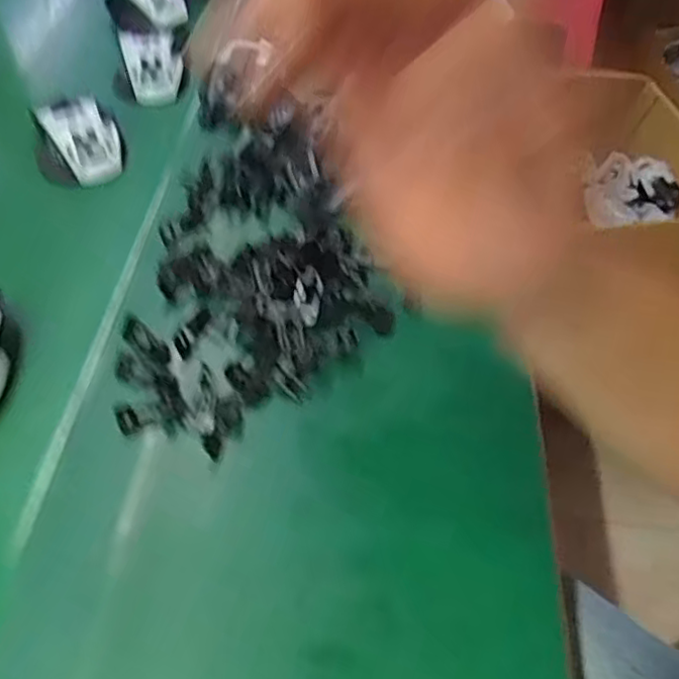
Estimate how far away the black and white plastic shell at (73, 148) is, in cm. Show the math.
Edge pixels: (34, 146), (126, 146)
Real size ≈ 7.9 cm
Apparent size = 126 − 34 = 92 px
Focal length ≈ 690 px
Depth = focal length × real size / apparent size = 690 × 7.9 / 92 = 59.2 cm
